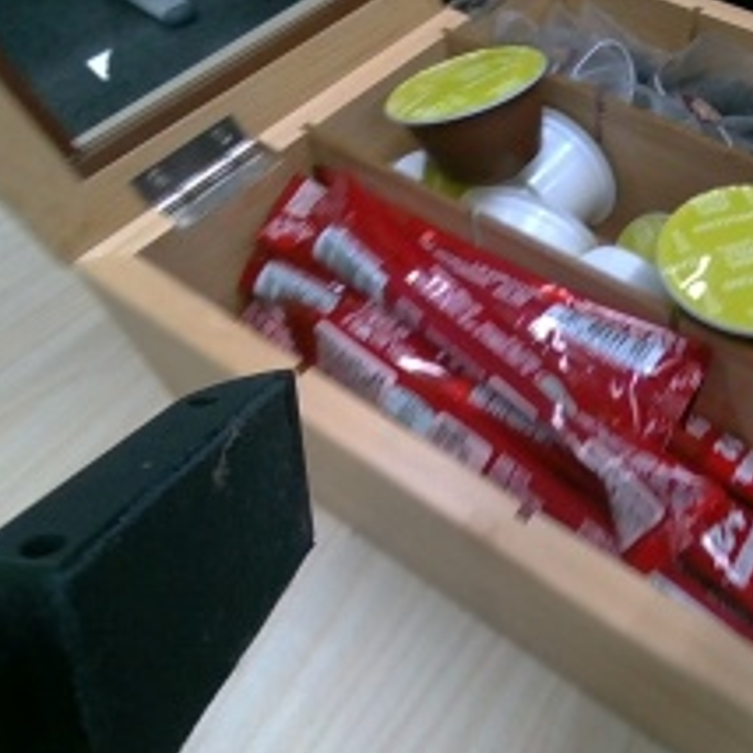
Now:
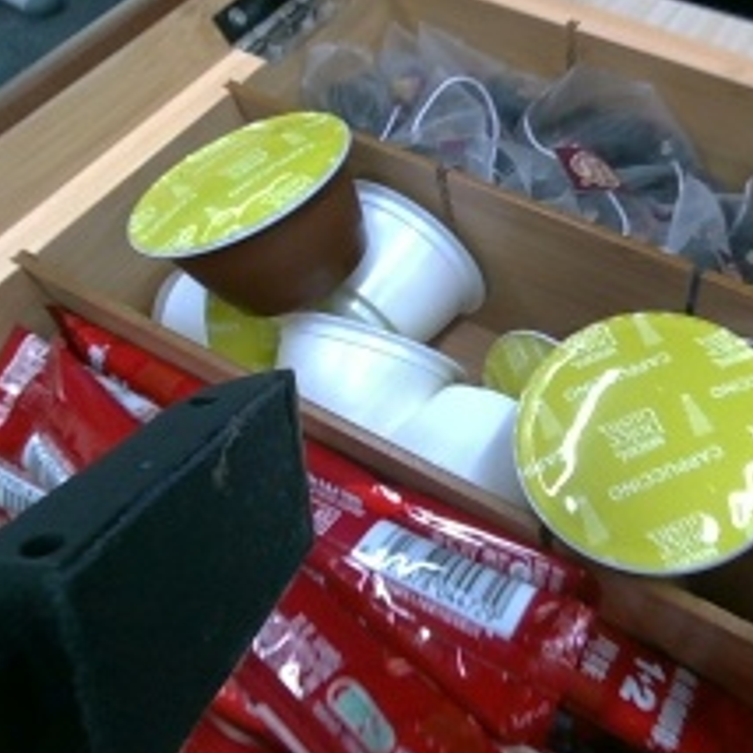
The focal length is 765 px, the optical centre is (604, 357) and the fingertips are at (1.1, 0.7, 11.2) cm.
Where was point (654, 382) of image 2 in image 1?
out of view
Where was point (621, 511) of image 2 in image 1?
[730, 296]
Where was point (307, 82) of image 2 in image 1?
[499, 35]
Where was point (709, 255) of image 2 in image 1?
out of view
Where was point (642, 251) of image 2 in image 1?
[745, 158]
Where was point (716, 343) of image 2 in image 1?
out of view
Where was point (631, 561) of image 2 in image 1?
[737, 324]
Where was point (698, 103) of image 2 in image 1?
out of view
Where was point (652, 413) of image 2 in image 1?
out of view
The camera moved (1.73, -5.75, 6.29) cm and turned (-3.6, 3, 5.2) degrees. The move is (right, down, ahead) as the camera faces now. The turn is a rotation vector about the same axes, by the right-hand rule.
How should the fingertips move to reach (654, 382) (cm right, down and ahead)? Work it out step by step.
Same point in image 1: out of view, so can't triangulate
Depth by eye ≈ 14.8 cm
Right of the camera = (x - centre x) · depth / focal length = (654 - 604) · 14.8 / 765 = 1.0 cm
Down from the camera = (y - centre y) · depth / focal length = (382 - 357) · 14.8 / 765 = 0.5 cm
From the fingertips = (right, down, depth) - fingertips = (1.0, 0.5, 14.8) - (1.1, 0.7, 11.2) = (-0.1, -0.2, 3.6) cm
Between the fingers? no
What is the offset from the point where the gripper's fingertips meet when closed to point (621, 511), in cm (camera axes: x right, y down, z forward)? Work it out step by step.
Same point in image 1: (730, 296)
Lens distortion: small
Corrected for the turn = (730, 296) rotated by (3.6, -3, -5.2) degrees = (682, 239)
Disparity in y = 239 - 511 = -272 px
Pixels from centre = 239 - 357 = -118 px
Depth = (focal length · move down - pixels from centre · move ahead) / disparity = (765 · (-5.75) - (-118) · 6.29) / (-272) = (-4398.75 - (-742.22)) / (-272) = -3656.53 / (-272) = 13.4 cm
Right of the camera = (x - centre x) · depth / focal length = (621 - 604) · 13.4 / 765 = 0.3 cm
Down from the camera = (y - centre y) · depth / focal length = (511 - 357) · 13.4 / 765 = 2.7 cm
From the fingertips = (right, down, depth) - fingertips = (0.3, 2.7, 13.4) - (1.1, 0.7, 11.2) = (-0.8, 2.0, 2.2) cm
Between the fingers? no
